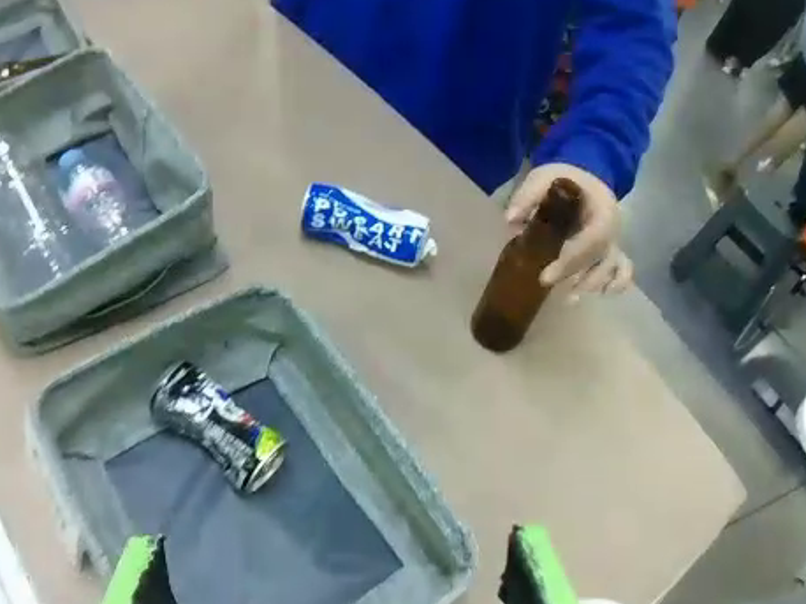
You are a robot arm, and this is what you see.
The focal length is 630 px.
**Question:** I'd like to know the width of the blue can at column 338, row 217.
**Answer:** around 0.053 m

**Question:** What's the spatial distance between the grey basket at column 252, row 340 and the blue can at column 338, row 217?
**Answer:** around 0.159 m

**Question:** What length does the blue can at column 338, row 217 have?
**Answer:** around 0.136 m

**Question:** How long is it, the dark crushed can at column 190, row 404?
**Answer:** around 0.113 m

